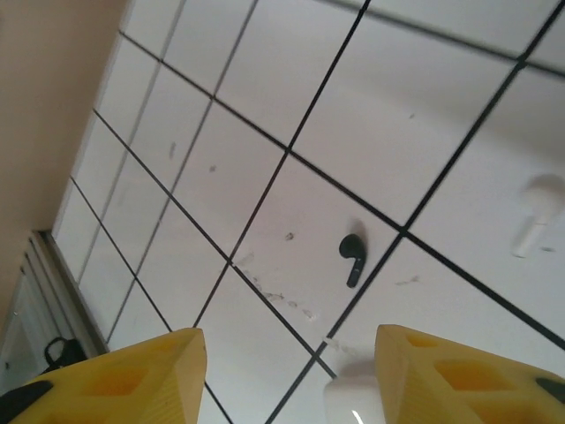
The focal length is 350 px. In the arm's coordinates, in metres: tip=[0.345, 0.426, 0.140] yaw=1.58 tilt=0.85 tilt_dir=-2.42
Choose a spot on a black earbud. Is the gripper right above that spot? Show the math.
Black earbud: at (352, 244)
Spot straight below the gripper: (422, 302)
Offset right in the image ≈ -0.037 m
Offset up in the image ≈ 0.033 m
Image right, in the arm's axes = (cos(yaw), sin(yaw)) = (cos(1.58), sin(1.58)) = (-0.009, 1.000)
Image up, in the arm's axes = (-sin(yaw), cos(yaw)) = (-1.000, -0.009)
Move = offset right × image right + offset up × image up = -0.037 × (-0.009, 1.000) + 0.033 × (-1.000, -0.009) = (-0.033, -0.037) m
Target = tip + move = (0.345, 0.426) + (-0.033, -0.037) = (0.312, 0.389) m
Distance to move = √((-0.033)² + (-0.037)²) = 0.050 m
Lined up (within 0.02 m)? 0.050 ≥ 0.02, so no
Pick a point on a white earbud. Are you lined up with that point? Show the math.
White earbud: at (534, 216)
Spot straight below the gripper: (422, 302)
Offset right in the image ≈ 0.053 m
Offset up in the image ≈ 0.042 m
Image right, in the arm's axes = (cos(yaw), sin(yaw)) = (cos(1.58), sin(1.58)) = (-0.009, 1.000)
Image up, in the arm's axes = (-sin(yaw), cos(yaw)) = (-1.000, -0.009)
Move = offset right × image right + offset up × image up = 0.053 × (-0.009, 1.000) + 0.042 × (-1.000, -0.009) = (-0.042, 0.053) m
Target = tip + move = (0.345, 0.426) + (-0.042, 0.053) = (0.303, 0.479) m
Distance to move = √((-0.042)² + 0.053²) = 0.068 m
Lined up (within 0.02 m)? 0.068 ≥ 0.02, so no
